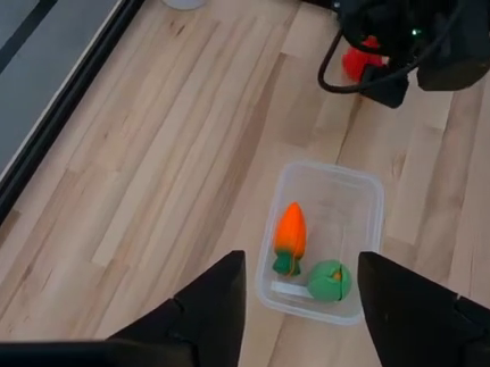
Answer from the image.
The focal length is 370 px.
From this photo, how wide is the carrot at pixel column 289, row 239? Report lengths in centimeters. Spell it out. four centimetres
How much length does the carrot at pixel column 289, row 239 have? Report lengths in centimeters. Spell it out. nine centimetres
